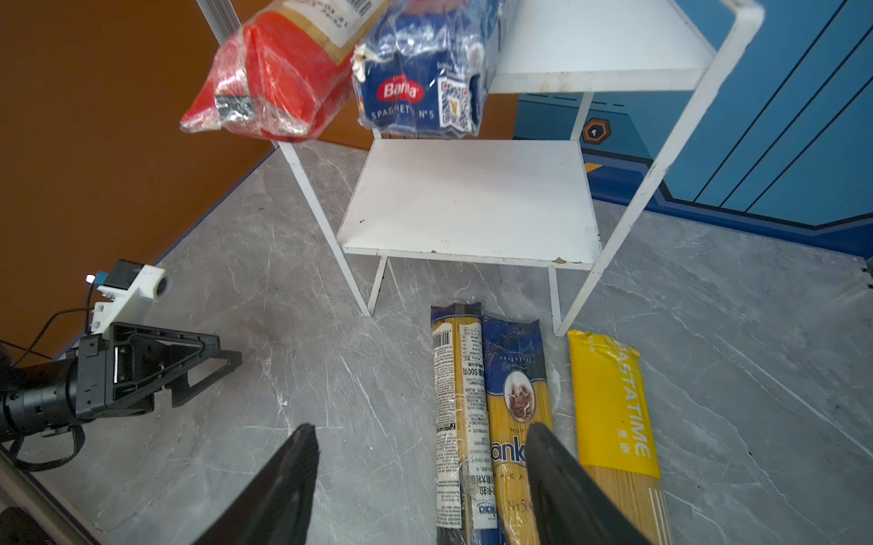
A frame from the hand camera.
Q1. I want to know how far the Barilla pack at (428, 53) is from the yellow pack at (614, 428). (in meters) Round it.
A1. 0.39 meters

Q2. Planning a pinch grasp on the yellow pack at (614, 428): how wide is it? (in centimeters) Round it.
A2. 8 centimeters

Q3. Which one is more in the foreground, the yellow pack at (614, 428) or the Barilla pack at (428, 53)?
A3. The Barilla pack

